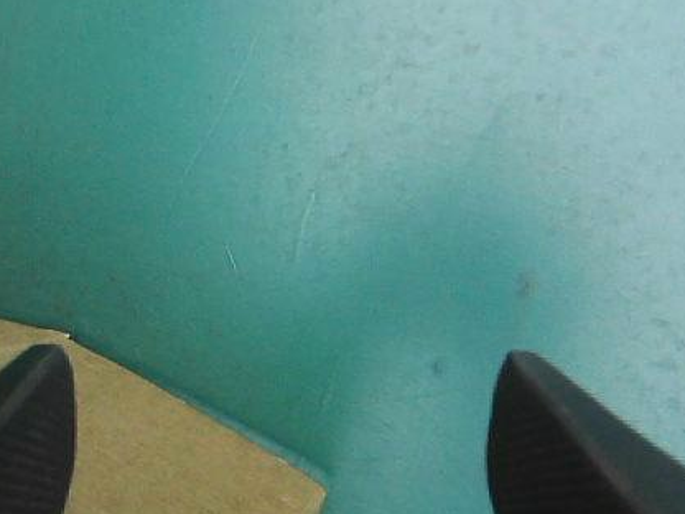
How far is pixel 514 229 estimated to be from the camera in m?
0.26

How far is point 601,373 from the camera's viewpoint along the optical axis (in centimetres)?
25.8

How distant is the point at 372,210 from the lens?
26.7cm

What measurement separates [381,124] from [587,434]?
0.18 metres

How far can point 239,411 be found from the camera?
0.916ft

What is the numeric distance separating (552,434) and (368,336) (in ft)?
0.55

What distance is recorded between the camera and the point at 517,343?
26.2 centimetres

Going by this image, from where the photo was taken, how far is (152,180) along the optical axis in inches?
10.97

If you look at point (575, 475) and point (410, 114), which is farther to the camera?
point (410, 114)

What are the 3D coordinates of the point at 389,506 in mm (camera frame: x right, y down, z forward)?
(15, 80, 273)

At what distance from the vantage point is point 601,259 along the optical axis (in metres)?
0.26

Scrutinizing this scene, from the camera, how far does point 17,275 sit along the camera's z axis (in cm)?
29.0

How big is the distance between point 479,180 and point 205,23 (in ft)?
0.35

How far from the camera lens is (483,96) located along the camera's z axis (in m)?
0.26

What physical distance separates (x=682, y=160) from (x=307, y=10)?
124 mm

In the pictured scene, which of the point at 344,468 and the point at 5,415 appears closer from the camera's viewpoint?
the point at 5,415

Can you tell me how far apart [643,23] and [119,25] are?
0.559 feet

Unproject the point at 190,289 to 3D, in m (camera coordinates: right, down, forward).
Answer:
(-0.053, 0.011, 0.279)

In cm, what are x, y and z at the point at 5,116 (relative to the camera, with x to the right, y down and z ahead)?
(-12.3, -5.1, 28.6)

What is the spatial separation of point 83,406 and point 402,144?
0.420 feet
